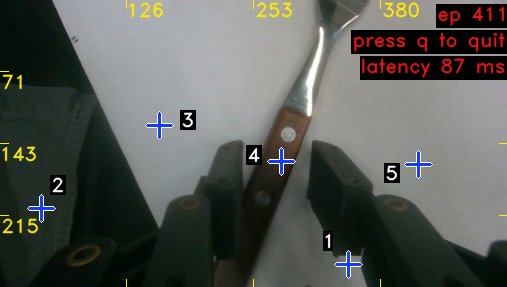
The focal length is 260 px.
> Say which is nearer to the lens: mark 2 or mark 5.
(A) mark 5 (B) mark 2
A
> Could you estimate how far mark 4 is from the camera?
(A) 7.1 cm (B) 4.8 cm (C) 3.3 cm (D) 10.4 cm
D
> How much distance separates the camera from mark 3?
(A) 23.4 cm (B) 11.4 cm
B
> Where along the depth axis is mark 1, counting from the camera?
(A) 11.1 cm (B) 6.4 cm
A
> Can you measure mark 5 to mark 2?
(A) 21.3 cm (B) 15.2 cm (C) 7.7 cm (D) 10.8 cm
A
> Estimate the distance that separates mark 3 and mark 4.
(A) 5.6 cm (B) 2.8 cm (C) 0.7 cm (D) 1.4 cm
A
